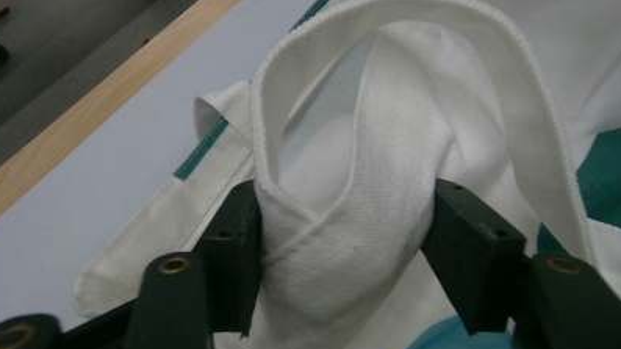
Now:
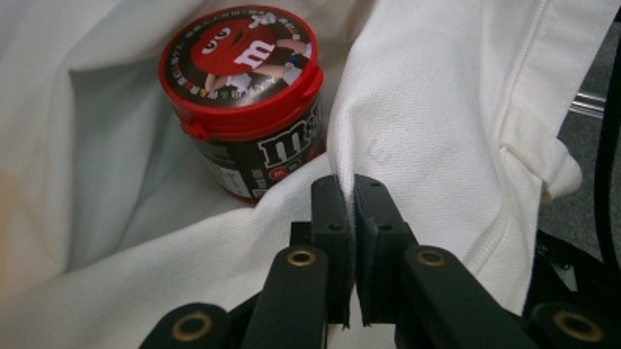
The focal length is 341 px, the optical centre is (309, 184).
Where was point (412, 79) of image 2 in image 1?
out of view
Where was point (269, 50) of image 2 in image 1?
out of view
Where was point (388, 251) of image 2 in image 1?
on the gripper
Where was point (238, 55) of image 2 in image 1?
out of view
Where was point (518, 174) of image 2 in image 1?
out of view
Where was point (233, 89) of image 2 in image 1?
out of view
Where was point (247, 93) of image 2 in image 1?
out of view
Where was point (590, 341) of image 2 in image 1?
on the gripper
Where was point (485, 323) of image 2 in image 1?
on the gripper
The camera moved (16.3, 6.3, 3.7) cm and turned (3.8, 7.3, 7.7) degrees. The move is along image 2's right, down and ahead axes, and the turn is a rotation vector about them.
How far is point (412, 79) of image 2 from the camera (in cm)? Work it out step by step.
In image 1: out of view, so can't triangulate
Estimated depth ≈ 11.3 cm
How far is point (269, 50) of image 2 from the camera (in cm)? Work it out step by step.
In image 1: out of view, so can't triangulate
Estimated depth ≈ 13.0 cm
